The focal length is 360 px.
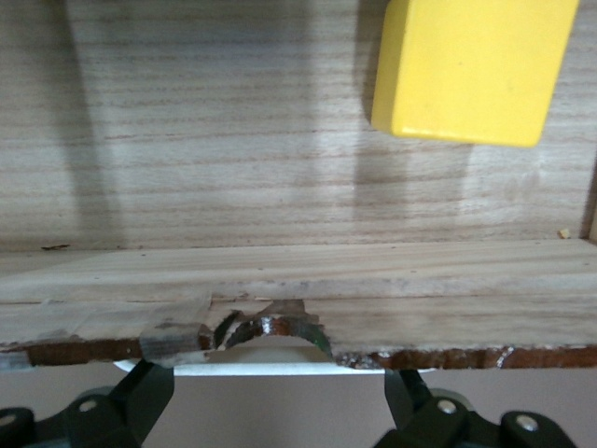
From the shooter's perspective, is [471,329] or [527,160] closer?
[471,329]

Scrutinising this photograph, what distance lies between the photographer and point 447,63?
4.33 inches

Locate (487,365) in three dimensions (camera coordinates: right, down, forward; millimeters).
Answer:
(62, 46, 120)

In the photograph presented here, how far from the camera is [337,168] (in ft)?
0.552

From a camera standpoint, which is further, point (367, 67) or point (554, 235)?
point (554, 235)

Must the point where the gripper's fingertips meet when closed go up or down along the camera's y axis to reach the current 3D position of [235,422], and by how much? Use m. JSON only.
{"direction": "down", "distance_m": 0.119}

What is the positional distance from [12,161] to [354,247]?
169mm

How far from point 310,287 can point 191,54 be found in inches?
4.38

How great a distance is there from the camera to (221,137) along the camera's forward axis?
6.51 inches

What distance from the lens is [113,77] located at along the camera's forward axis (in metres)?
0.159

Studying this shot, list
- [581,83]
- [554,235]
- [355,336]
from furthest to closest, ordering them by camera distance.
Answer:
[554,235] > [581,83] > [355,336]

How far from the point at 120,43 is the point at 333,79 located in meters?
0.093

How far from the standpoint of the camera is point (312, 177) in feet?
0.557

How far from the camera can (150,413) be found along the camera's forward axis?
0.129 meters

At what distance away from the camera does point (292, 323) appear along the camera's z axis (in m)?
0.138

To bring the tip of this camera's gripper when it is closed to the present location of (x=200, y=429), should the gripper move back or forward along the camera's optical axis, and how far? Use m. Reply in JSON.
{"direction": "forward", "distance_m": 0.175}

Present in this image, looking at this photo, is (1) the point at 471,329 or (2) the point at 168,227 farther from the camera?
(2) the point at 168,227

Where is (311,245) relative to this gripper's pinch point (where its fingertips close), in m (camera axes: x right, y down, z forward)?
(0.015, -0.054, 0.014)

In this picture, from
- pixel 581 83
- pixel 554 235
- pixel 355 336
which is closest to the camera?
pixel 355 336

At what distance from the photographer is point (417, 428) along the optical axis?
0.310ft

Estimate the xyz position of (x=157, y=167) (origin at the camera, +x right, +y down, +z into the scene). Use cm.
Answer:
(-6.8, -2.9, 17.0)

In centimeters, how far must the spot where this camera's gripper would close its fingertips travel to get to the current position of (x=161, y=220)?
8.9

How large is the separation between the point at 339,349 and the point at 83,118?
0.151 metres

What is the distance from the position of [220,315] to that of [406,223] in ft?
0.318

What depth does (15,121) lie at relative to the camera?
16.6cm

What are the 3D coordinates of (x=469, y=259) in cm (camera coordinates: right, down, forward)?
(7.4, 1.4, 15.9)

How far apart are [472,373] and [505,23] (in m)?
0.304
